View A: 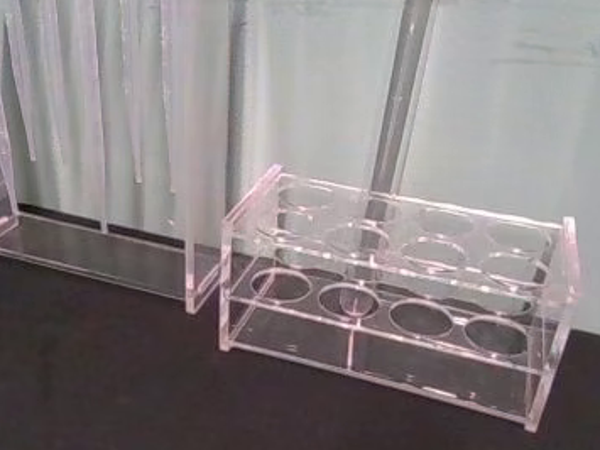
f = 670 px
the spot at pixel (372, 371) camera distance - 33 cm.
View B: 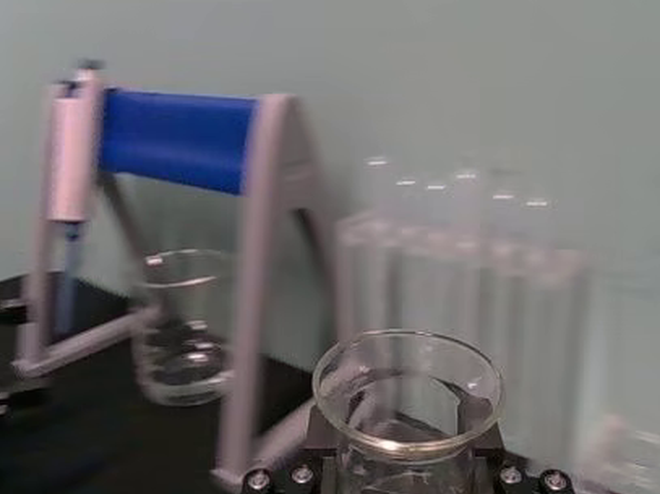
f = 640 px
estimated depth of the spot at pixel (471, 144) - 44 cm.
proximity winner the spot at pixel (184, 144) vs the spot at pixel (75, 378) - The spot at pixel (184, 144).
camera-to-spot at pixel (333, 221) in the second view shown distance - 49 cm.
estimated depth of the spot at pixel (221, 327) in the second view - 57 cm.
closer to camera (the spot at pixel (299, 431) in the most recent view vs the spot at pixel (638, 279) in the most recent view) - The spot at pixel (638, 279) in the most recent view.
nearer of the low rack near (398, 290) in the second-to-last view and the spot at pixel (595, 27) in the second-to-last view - The spot at pixel (595, 27) in the second-to-last view.
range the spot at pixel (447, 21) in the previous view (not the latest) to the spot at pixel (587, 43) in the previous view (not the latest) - 6 cm.
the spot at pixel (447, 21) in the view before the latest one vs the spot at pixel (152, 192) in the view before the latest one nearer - The spot at pixel (447, 21) in the view before the latest one.
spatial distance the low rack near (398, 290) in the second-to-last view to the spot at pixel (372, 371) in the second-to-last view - 6 cm.
